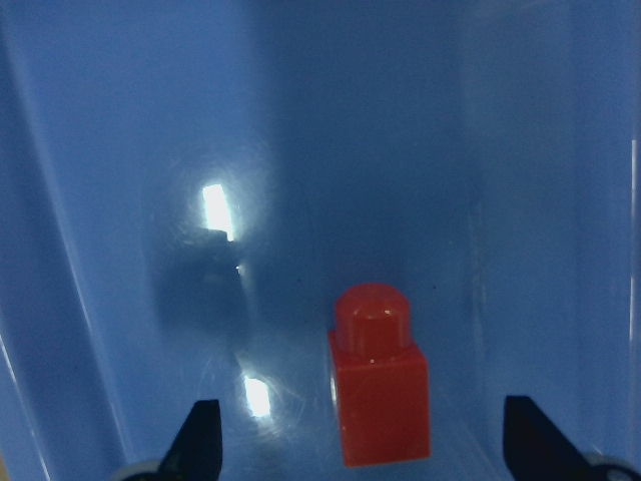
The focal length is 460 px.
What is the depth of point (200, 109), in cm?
16.0
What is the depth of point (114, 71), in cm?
15.4
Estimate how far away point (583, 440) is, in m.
0.208
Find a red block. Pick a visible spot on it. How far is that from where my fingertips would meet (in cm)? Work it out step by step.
Where the fingertips would meet: at (359, 409), depth ≈ 16.0 cm
Red block: at (379, 363), depth ≈ 15.9 cm
Forward = object depth − fingertip depth = 15.9 − 16.0 = -0.1 cm
Right of the fingertips ≈ 0.7 cm
Down from the fingertips ≈ -1.6 cm
Distance = √(forward² + right² + down²) = √((-0.1)² + 0.7² + (-1.6)²) = 1.7 cm
